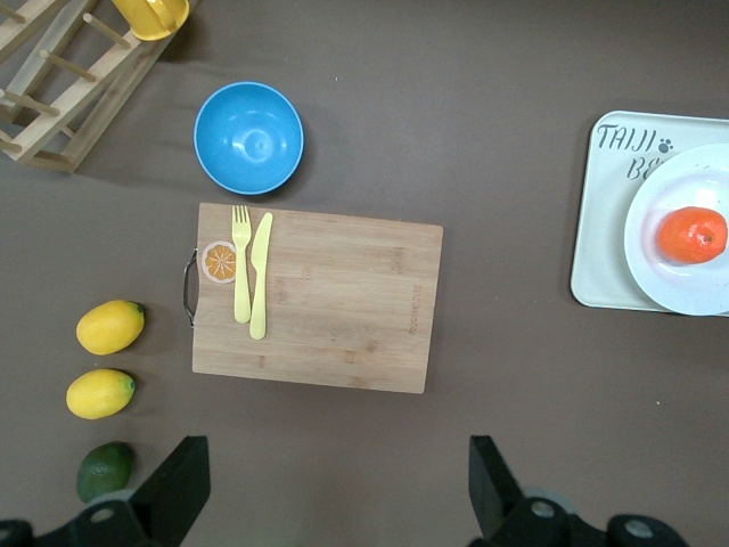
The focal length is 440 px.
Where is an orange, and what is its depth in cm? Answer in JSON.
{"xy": [691, 233], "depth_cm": 55.9}
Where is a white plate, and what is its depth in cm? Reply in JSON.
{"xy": [695, 177], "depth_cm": 59.8}
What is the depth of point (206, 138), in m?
0.550
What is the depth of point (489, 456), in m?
0.131
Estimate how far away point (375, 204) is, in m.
0.604
